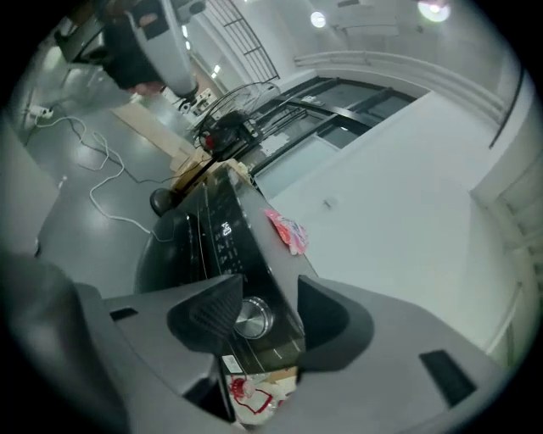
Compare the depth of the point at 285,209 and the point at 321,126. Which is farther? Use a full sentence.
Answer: Looking at the point at 285,209 and the point at 321,126, the one further back is the point at 321,126.
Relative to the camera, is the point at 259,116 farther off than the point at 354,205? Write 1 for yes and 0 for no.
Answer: 1
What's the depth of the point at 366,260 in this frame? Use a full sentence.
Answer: The distance from the camera to the point at 366,260 is 708 mm.
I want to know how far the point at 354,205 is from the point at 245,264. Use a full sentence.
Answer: The point at 354,205 and the point at 245,264 sit about 965 mm from each other.
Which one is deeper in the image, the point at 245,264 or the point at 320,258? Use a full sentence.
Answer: Of the point at 320,258 and the point at 245,264, the camera is farther from the point at 320,258.
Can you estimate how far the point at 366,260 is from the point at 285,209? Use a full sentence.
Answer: The estimated distance from the point at 366,260 to the point at 285,209 is 745 mm.
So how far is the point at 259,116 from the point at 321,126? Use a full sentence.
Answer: A straight line from the point at 259,116 to the point at 321,126 would be 1944 mm long.
